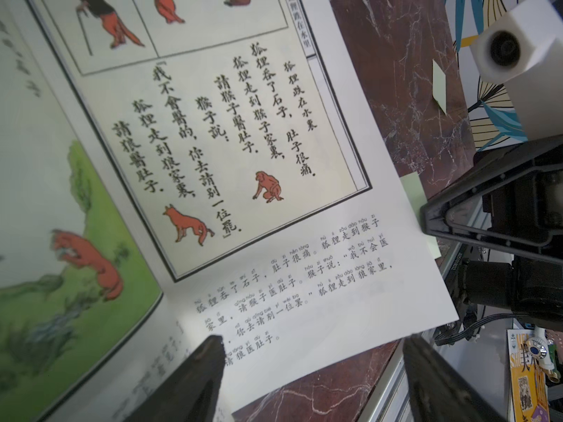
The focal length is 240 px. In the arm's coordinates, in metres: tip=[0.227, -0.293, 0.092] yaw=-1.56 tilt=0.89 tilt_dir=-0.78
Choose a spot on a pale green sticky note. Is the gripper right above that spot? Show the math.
Pale green sticky note: at (411, 180)
Where the gripper would land: (243, 308)
Gap right in the image ≈ 0.079 m
Gap up in the image ≈ 0.072 m
Image right, in the arm's axes = (cos(yaw), sin(yaw)) = (cos(-1.56), sin(-1.56)) = (0.011, -1.000)
Image up, in the arm's axes = (-sin(yaw), cos(yaw)) = (1.000, 0.011)
Move = gap right * image right + gap up * image up = 0.079 * (0.011, -1.000) + 0.072 * (1.000, 0.011) = (0.073, -0.078) m
Target = tip + move = (0.227, -0.293) + (0.073, -0.078) = (0.300, -0.371) m
Length of the move = sqrt(0.073^2 + (-0.078)^2) = 0.107 m
Lined up (within 0.02 m)? 0.107 >= 0.02, so no
